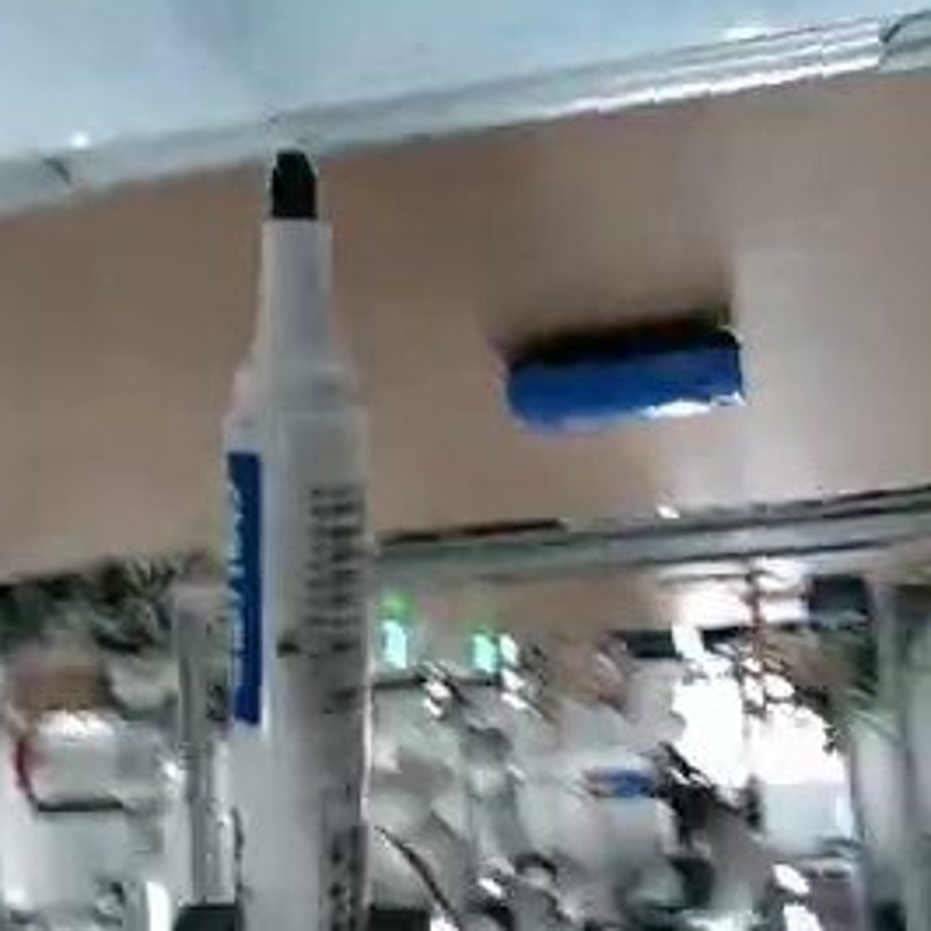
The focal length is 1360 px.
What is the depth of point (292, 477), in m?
0.138
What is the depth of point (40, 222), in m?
0.416
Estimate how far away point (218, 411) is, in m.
0.705
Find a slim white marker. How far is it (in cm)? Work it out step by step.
Pixel: (299, 729)
Endpoints: (232, 756), (365, 756)
Span in pixels = 365 - 232 = 133 px
Real span ~ 1.4 cm
Distance from the camera = focal length * real span / span in pixels = 1360 * 1.4 / 133 = 14.3 cm
